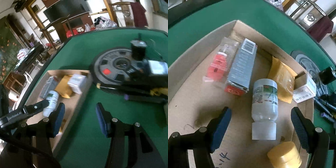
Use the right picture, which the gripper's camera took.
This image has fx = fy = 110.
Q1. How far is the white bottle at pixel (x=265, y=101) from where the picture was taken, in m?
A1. 0.110 m

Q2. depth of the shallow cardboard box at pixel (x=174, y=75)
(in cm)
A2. 7.8 cm

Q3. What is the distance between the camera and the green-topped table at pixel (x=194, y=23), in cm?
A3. 14.6 cm

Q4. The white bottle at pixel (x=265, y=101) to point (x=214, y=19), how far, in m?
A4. 0.190 m

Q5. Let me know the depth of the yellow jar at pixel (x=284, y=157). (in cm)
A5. 9.1 cm

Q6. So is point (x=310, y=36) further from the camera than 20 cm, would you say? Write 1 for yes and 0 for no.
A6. 1

